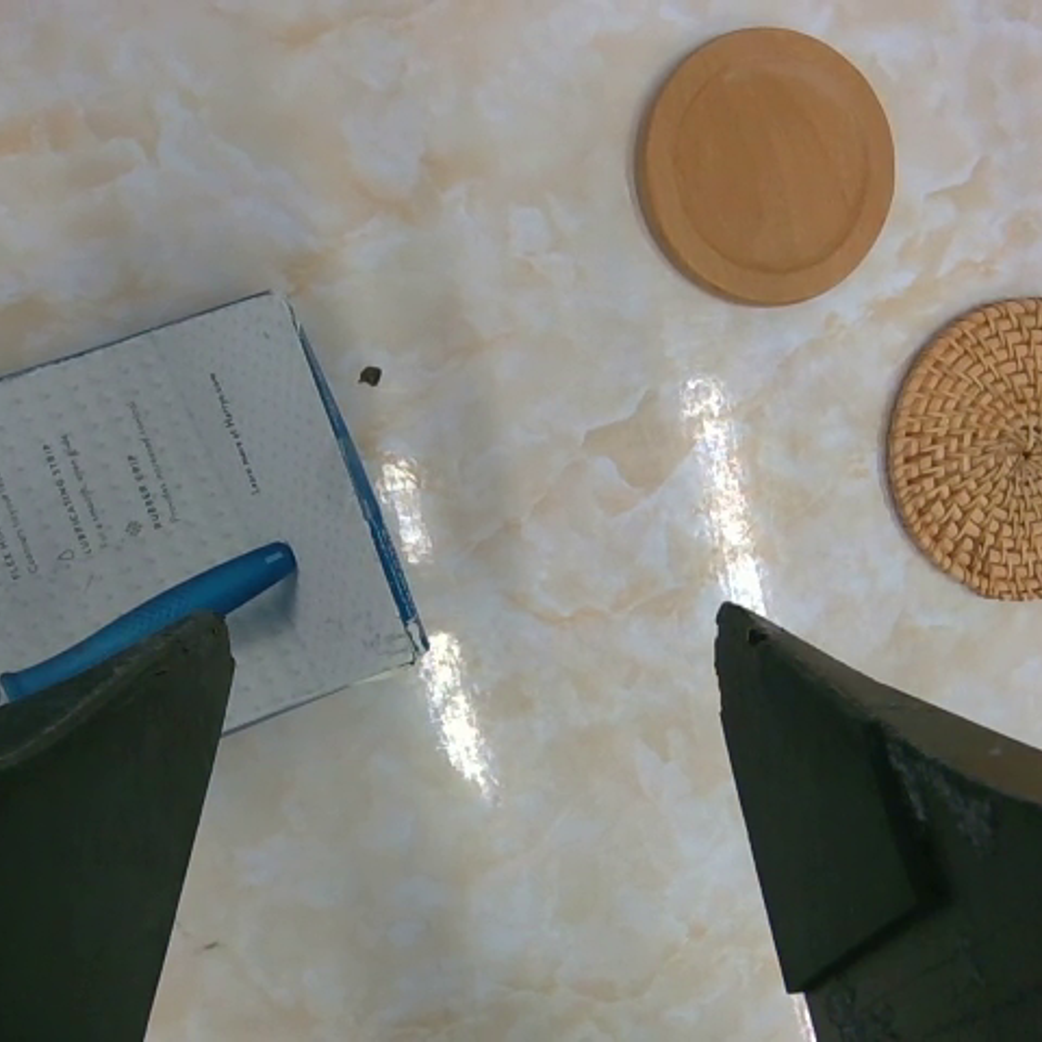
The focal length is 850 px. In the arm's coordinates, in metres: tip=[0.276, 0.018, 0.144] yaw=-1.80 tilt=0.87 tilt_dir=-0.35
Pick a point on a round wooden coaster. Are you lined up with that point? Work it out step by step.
Round wooden coaster: pixel (767, 150)
Going straight down, the gripper lands at: (418, 578)
Error right in the picture ≈ 0.117 m
Error up in the picture ≈ 0.141 m
Picture right, in the arm's axes = (cos(yaw), sin(yaw)) = (cos(-1.80), sin(-1.80)) = (-0.227, -0.974)
Picture up, in the arm's axes = (-sin(yaw), cos(yaw)) = (0.974, -0.227)
Move = error right × picture right + error up × picture up = 0.117 × (-0.227, -0.974) + 0.141 × (0.974, -0.227) = (0.111, -0.146) m
Target = tip + move = (0.276, 0.018) + (0.111, -0.146) = (0.387, -0.128) m
Length of the move = √(0.111² + (-0.146)²) = 0.183 m
Lined up (within 0.02 m)? 0.183 ≥ 0.02, so no
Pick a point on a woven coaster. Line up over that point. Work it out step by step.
Woven coaster: pixel (1019, 424)
Going straight down, the gripper lands at: (418, 578)
Error right in the picture ≈ 0.215 m
Error up in the picture ≈ 0.051 m
Picture right, in the arm's axes = (cos(yaw), sin(yaw)) = (cos(-1.80), sin(-1.80)) = (-0.227, -0.974)
Picture up, in the arm's axes = (-sin(yaw), cos(yaw)) = (0.974, -0.227)
Move = error right × picture right + error up × picture up = 0.215 × (-0.227, -0.974) + 0.051 × (0.974, -0.227) = (0.001, -0.221) m
Target = tip + move = (0.276, 0.018) + (0.001, -0.221) = (0.277, -0.203) m
Length of the move = √(0.001² + (-0.221)²) = 0.221 m
Lined up before the move (within 0.02 m)? 0.221 ≥ 0.02, so no
